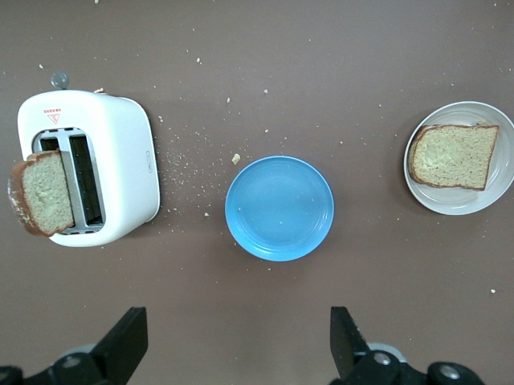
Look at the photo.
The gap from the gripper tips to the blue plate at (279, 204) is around forty-three centimetres.
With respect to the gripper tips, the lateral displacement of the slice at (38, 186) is twenty-seven centimetres left.
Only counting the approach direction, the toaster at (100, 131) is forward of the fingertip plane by twenty-seven centimetres.
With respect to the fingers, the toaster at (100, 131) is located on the left.
